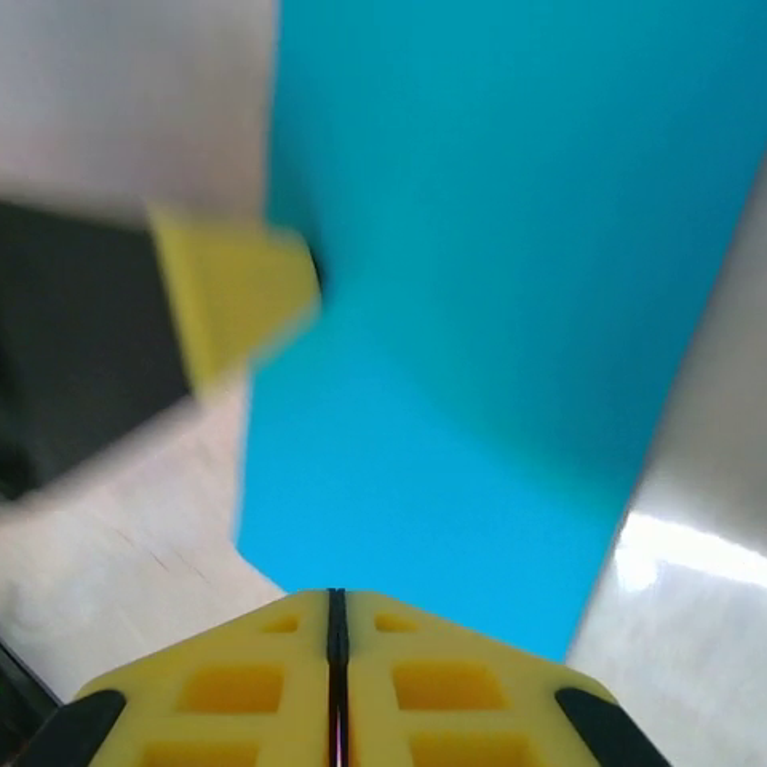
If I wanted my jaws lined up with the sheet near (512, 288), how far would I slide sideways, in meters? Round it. right 0.03 m
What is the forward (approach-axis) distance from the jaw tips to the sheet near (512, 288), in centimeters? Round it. about 4 cm
